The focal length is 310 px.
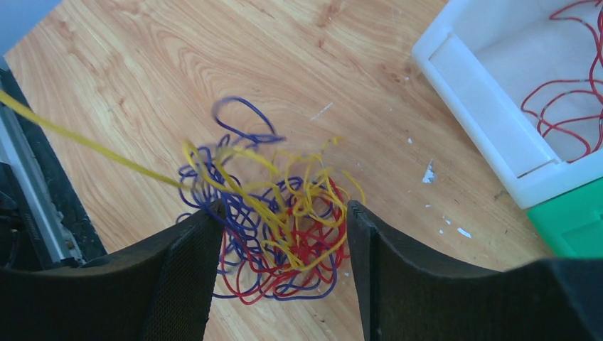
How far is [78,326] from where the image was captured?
0.178 feet

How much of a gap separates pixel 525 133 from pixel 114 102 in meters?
0.348

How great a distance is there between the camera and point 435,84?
19.5 centimetres

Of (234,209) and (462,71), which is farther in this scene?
(234,209)

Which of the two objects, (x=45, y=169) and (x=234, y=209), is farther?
(x=45, y=169)

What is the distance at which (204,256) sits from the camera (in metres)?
0.115

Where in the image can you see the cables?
(284, 234)

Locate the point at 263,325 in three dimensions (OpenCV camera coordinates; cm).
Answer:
(-2.4, 10.7, 20.7)

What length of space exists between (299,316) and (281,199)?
7.9cm

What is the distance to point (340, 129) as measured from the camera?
23.5cm

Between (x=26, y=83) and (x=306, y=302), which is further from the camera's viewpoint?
(x=26, y=83)

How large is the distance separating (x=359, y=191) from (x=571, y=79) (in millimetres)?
155

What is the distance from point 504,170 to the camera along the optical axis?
0.546ft

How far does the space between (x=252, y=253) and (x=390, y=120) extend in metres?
0.139

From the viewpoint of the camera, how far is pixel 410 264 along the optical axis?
0.072m

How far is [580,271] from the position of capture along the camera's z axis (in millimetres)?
34

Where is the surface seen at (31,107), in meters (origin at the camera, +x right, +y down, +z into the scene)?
(-0.307, -0.070, 0.347)

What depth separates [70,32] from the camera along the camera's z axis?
37.1 cm
